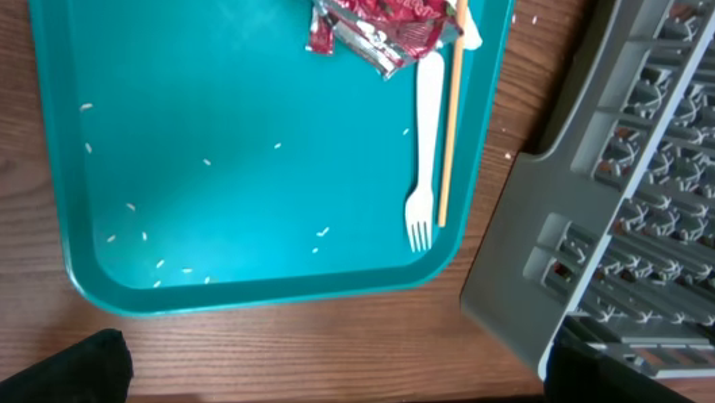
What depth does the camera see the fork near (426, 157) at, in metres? Its depth is about 0.349 m.
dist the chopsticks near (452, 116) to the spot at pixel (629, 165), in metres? The distance is about 0.129 m.
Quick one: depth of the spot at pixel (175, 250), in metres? Maybe 0.307 m.
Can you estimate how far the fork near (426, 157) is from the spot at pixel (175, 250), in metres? I get 0.201 m.
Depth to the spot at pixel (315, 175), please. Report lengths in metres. 0.326 m from the camera.
